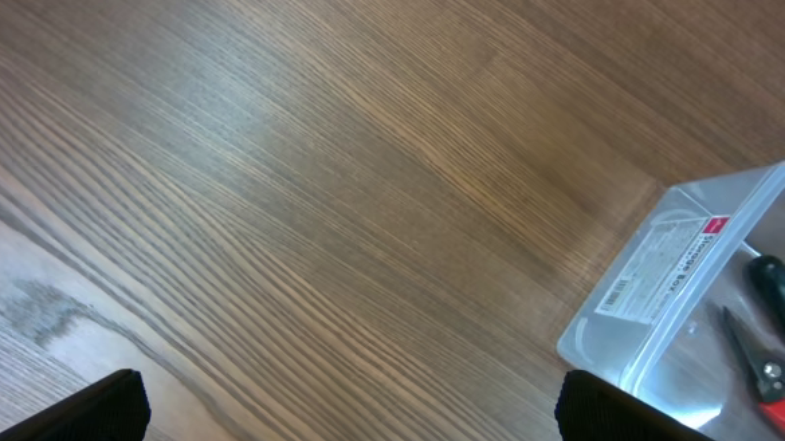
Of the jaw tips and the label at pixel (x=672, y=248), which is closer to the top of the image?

The label at pixel (x=672, y=248).

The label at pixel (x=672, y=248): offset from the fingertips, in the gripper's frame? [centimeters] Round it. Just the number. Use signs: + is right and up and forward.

(20, -5, 17)

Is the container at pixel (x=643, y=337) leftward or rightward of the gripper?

right

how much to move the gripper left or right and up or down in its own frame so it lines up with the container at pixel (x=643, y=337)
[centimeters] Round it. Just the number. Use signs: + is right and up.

(16, -8)

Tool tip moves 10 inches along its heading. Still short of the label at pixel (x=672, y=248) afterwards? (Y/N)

N.

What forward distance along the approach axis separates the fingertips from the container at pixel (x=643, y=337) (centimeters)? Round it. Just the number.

12

